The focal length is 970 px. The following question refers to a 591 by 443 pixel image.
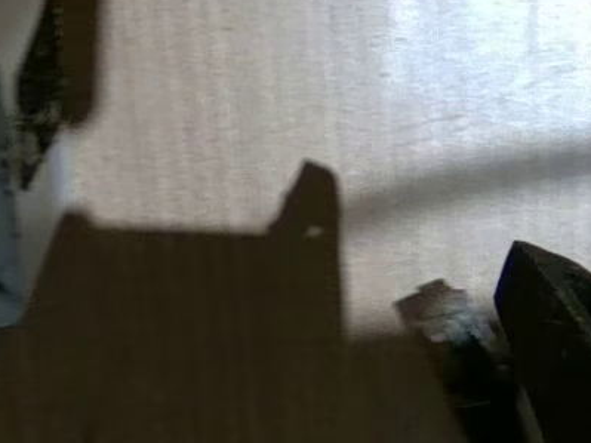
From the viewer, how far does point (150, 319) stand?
0.22 meters

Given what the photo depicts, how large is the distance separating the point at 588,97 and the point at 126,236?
9.7 centimetres

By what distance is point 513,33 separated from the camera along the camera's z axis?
8.01 inches

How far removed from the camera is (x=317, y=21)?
0.20 m

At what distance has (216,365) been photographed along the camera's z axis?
0.730ft

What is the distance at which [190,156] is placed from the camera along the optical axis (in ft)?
0.69

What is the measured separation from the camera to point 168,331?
0.22 metres

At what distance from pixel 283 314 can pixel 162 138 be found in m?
0.05

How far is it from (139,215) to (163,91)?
0.03 m

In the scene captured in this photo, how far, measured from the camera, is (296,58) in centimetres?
20.4

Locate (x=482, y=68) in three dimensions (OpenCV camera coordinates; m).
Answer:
(0.035, -0.029, 0.205)

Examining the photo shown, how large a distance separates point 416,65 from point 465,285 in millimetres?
48

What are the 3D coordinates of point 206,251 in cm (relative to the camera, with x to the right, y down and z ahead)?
(-2.0, 0.7, 21.4)

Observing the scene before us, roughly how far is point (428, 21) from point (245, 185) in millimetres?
48

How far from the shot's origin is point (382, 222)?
0.21 meters

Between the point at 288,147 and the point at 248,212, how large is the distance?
0.02 metres

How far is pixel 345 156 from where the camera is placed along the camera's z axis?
21.0cm

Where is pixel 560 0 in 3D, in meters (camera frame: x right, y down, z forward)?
(0.048, -0.041, 0.202)
